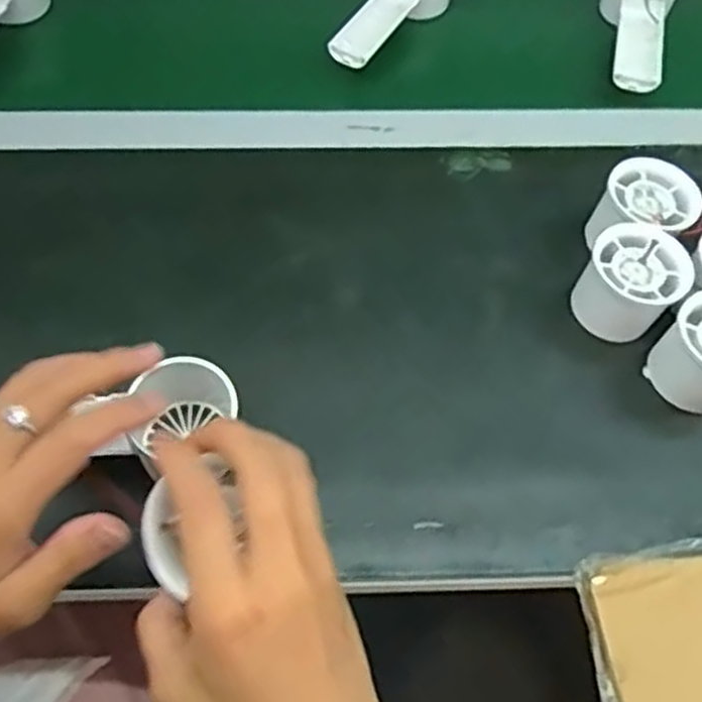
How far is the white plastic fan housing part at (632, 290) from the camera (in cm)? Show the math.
Endpoints: (580, 325), (675, 238)
Actual size ≈ 7.9 cm
Size in the image = √((675 - 580)² + (325 - 238)²) = 129 px
Focal length ≈ 780 px
Depth = focal length · actual size / size in the image = 780 · 7.9 / 129 = 47.8 cm
